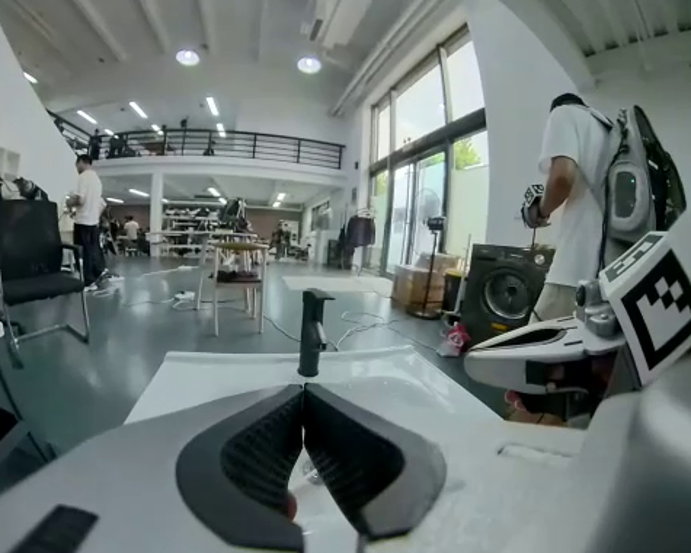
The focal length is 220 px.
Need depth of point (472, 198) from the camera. 283.9 cm or so.
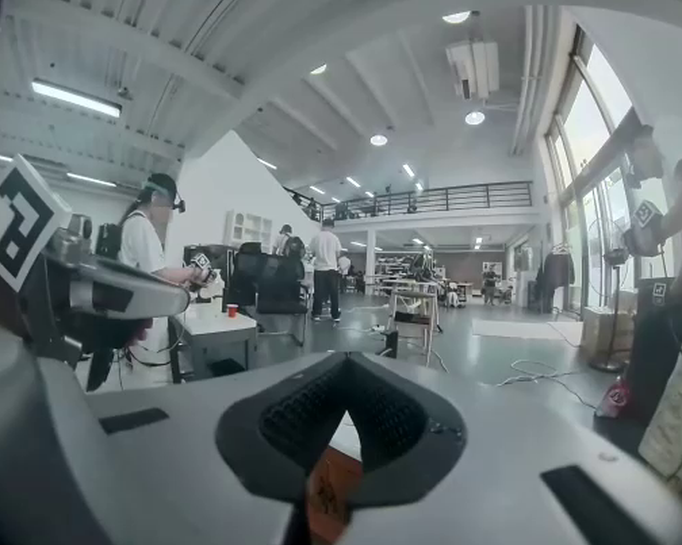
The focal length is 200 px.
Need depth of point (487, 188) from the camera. 456.0 cm or so.
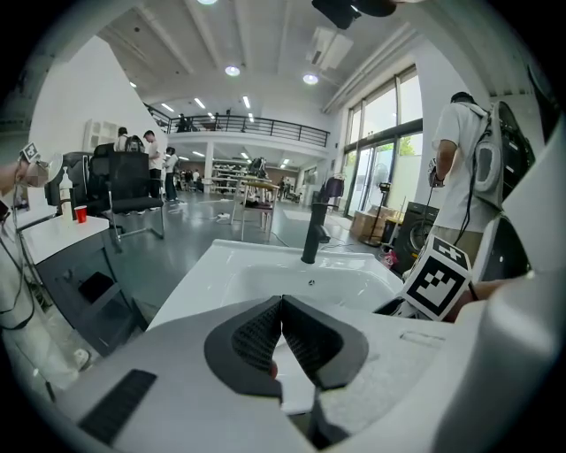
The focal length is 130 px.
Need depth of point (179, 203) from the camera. 289.5 cm or so.
